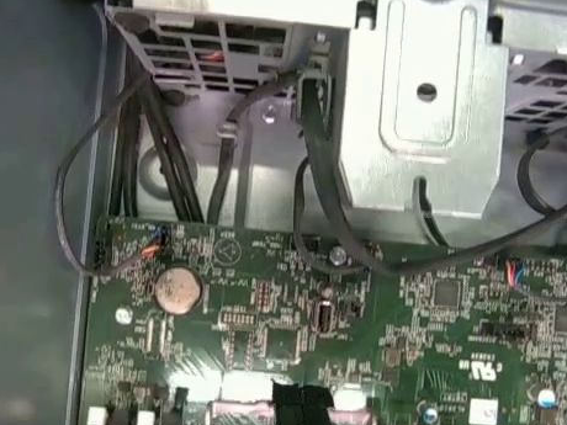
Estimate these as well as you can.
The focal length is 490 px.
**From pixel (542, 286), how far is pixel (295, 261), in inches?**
5 inches

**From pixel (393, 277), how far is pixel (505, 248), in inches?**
2 inches

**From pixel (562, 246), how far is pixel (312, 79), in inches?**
6 inches

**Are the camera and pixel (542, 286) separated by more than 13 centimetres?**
Yes

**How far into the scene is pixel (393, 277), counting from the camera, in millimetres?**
227 millimetres

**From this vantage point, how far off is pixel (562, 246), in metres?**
0.24 metres

